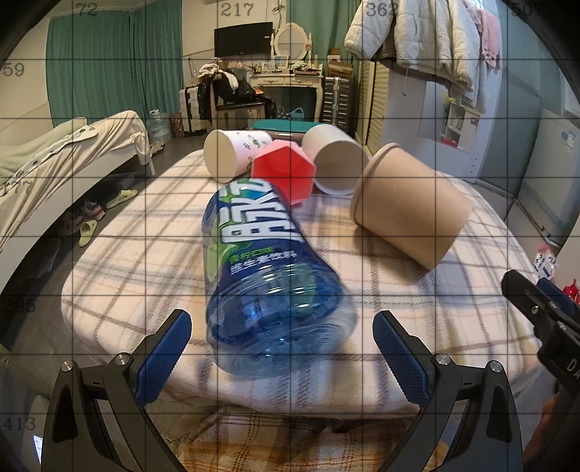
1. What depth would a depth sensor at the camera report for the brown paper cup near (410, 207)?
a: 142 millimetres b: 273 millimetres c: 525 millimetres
a
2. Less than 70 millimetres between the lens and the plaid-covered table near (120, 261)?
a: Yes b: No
b
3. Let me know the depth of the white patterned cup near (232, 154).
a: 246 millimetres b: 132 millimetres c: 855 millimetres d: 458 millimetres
a
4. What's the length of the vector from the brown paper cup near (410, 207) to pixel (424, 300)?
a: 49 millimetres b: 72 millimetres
b
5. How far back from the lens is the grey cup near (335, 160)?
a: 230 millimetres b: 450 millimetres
a
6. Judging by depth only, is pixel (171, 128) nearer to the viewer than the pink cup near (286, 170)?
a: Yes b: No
b
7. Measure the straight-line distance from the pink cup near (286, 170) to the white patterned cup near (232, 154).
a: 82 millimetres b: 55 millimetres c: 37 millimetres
a
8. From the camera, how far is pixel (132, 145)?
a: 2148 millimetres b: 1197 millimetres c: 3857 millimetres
b
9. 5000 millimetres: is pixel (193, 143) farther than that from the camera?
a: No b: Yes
a
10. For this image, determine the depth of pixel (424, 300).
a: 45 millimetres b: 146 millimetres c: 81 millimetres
b
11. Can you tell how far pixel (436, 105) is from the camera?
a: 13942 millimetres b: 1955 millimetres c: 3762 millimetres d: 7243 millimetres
b
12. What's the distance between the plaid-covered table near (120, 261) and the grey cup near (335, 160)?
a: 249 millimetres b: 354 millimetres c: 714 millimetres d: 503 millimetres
a
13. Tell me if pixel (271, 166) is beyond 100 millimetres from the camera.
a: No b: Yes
b
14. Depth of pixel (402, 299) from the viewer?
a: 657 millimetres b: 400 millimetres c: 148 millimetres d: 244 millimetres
c
